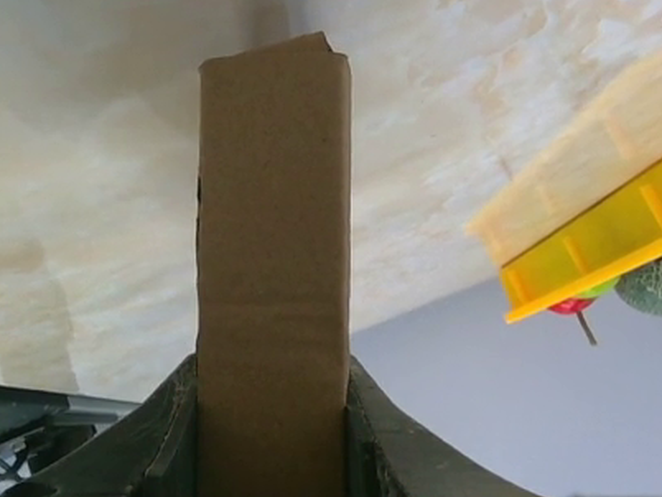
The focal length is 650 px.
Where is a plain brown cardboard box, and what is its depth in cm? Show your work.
Location: (275, 102)
Edges: (199, 335), (348, 336)
Apparent size = sqrt((348 - 199)^2 + (336 - 335)^2) = 149 px
Physical size ≈ 2.7 cm
Depth = focal length * physical size / apparent size = 650 * 2.7 / 149 = 11.8 cm
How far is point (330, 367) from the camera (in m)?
0.12
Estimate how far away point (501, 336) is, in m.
0.87
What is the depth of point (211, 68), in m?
0.11
